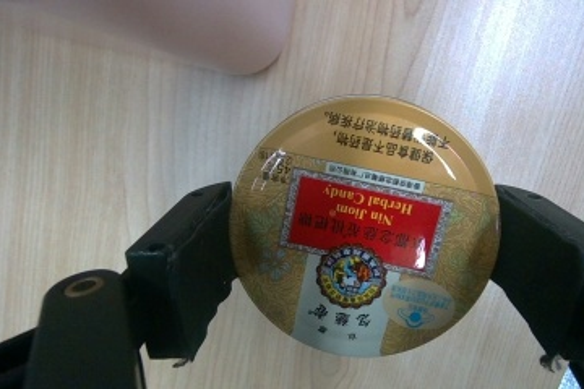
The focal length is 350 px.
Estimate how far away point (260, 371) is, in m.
0.209
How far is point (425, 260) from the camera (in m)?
0.087
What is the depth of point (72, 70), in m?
0.187
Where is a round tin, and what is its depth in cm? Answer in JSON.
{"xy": [364, 234], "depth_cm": 8.6}
